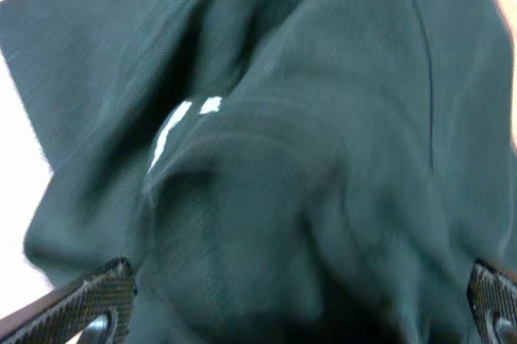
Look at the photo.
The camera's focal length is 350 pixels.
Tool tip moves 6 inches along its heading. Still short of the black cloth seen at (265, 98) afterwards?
no
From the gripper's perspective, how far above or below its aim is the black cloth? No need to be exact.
A correction of 1 inch up.
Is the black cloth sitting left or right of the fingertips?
Should be left.
